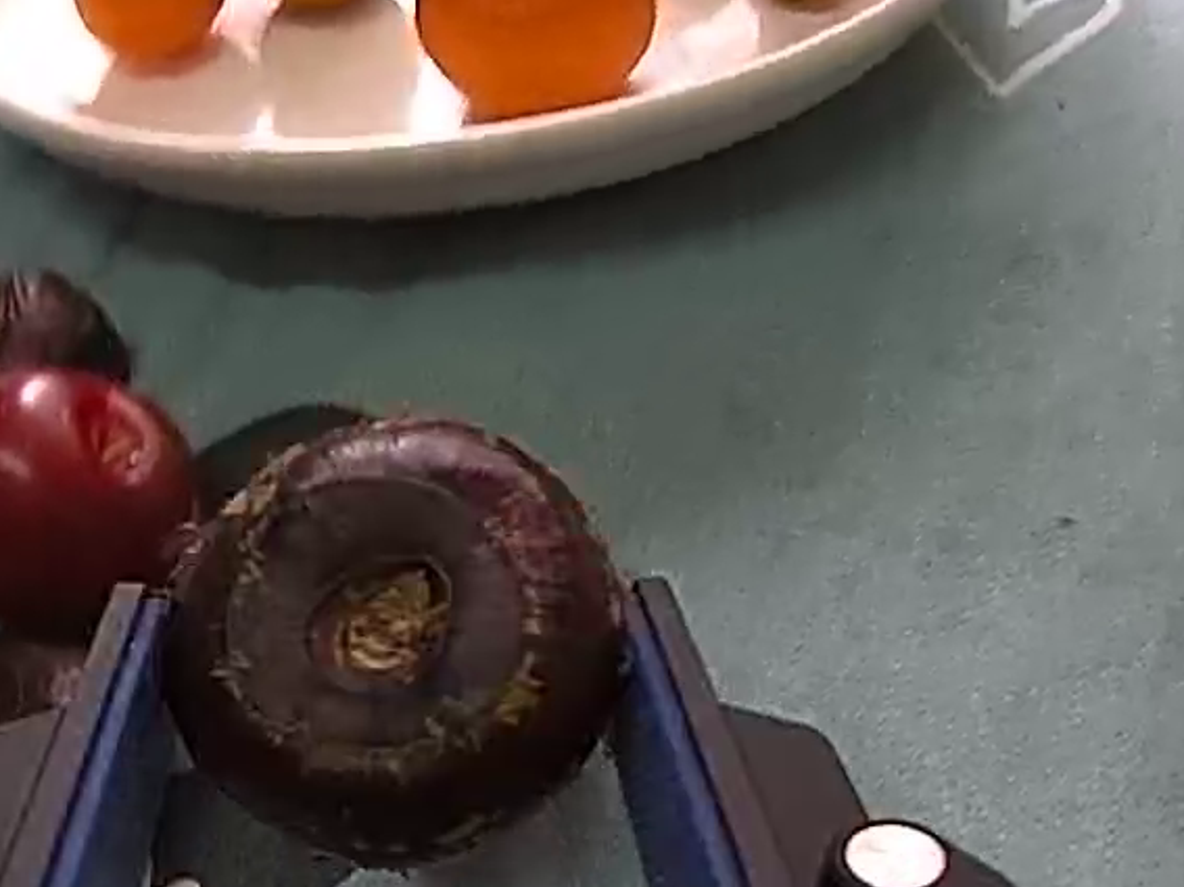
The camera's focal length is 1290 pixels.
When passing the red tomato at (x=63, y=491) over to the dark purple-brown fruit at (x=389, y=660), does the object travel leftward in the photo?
no

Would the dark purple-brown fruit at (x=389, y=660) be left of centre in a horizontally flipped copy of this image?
no

